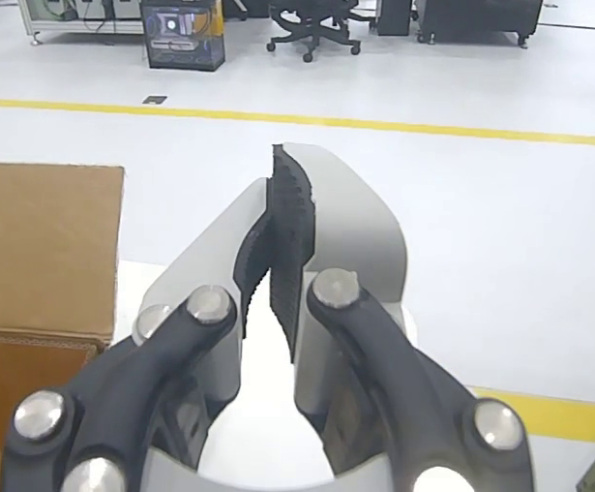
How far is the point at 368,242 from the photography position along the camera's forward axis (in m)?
0.102

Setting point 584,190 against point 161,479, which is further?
point 584,190

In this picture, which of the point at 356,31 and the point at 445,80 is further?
the point at 356,31

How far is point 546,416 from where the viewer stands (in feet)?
3.670

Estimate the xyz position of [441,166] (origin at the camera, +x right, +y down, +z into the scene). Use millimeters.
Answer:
(604, -328, 1973)

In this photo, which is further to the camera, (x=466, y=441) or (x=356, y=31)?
(x=356, y=31)

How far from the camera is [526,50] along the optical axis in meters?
3.093

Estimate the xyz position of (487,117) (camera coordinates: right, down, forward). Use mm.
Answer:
(955, -635, 2320)

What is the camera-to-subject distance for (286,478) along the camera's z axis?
0.414 metres

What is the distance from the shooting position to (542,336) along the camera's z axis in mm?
1305

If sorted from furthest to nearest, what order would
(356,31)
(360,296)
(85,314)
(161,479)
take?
(356,31) → (85,314) → (360,296) → (161,479)

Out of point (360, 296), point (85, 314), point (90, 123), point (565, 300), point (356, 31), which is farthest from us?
point (356, 31)

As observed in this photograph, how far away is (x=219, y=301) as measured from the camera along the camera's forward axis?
0.089 m

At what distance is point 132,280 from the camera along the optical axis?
590mm

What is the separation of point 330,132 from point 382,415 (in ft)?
7.242

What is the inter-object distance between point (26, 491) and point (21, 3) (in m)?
4.077

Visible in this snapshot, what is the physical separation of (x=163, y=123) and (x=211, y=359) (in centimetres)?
236.7

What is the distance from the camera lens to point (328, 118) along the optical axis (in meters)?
2.319

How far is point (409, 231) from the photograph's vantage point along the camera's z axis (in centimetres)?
165.0

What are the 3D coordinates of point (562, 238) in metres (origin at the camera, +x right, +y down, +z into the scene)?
(0.904, -0.017, 1.613)

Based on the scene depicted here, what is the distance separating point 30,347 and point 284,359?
255mm

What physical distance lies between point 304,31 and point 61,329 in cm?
306.7

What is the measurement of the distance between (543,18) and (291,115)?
2769mm
